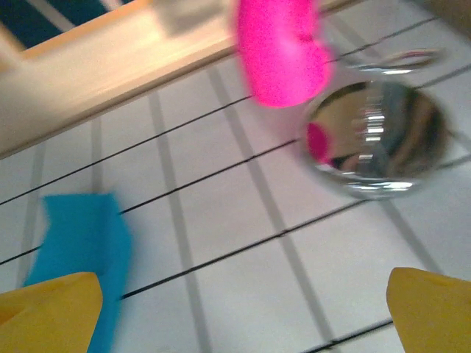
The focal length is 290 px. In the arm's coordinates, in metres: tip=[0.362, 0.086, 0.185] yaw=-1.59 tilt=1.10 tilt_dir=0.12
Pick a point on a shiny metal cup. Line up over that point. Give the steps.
Shiny metal cup: at (379, 139)
Where the gripper would land: (299, 344)
Offset right in the image ≈ 0.104 m
Offset up in the image ≈ 0.171 m
Image right, in the arm's axes = (cos(yaw), sin(yaw)) = (cos(-1.59), sin(-1.59)) = (-0.019, -1.000)
Image up, in the arm's axes = (-sin(yaw), cos(yaw)) = (1.000, -0.019)
Move = offset right × image right + offset up × image up = 0.104 × (-0.019, -1.000) + 0.171 × (1.000, -0.019) = (0.169, -0.107) m
Target = tip + move = (0.362, 0.086) + (0.169, -0.107) = (0.531, -0.021) m
Distance to move = √(0.169² + (-0.107)²) = 0.200 m
Lined up before the move (within 0.02 m)? 0.200 ≥ 0.02, so no
